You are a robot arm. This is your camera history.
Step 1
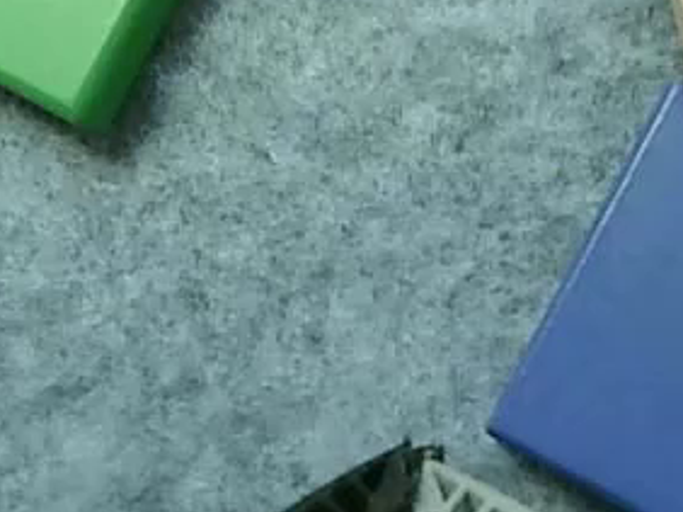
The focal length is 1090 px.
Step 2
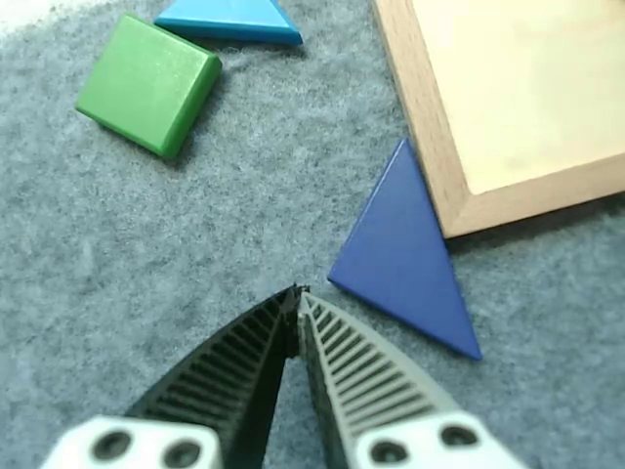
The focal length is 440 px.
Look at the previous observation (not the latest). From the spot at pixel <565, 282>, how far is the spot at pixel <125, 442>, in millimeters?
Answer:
60 mm.
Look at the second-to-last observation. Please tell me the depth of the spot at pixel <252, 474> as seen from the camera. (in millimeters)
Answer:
139 mm.
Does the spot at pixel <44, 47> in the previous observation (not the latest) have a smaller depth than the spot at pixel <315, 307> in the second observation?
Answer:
No.
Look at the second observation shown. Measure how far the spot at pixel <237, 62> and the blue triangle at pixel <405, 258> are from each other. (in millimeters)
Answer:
83 mm.
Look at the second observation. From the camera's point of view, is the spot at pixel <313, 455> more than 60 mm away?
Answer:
Yes.
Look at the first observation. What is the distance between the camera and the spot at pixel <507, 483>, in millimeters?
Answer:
131 mm.
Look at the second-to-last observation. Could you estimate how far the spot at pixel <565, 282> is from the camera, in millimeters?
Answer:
125 mm.
